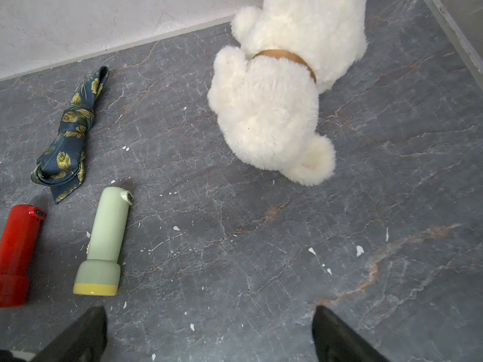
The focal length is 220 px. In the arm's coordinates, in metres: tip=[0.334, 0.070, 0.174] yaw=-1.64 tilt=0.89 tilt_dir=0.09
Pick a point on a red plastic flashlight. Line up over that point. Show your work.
Red plastic flashlight: at (6, 286)
Going straight down, the gripper lands at: (240, 303)
Error right in the image ~ -0.272 m
Error up in the image ~ 0.012 m
Image right, in the arm's axes = (cos(yaw), sin(yaw)) = (cos(-1.64), sin(-1.64)) = (-0.069, -0.998)
Image up, in the arm's axes = (-sin(yaw), cos(yaw)) = (0.998, -0.069)
Move = error right * image right + error up * image up = -0.272 * (-0.069, -0.998) + 0.012 * (0.998, -0.069) = (0.031, 0.271) m
Goal = tip + move = (0.334, 0.070) + (0.031, 0.271) = (0.365, 0.341) m
Length of the move = sqrt(0.031**2 + 0.271**2) = 0.273 m
Lined up before the move (within 0.02 m)? 0.273 >= 0.02, so no
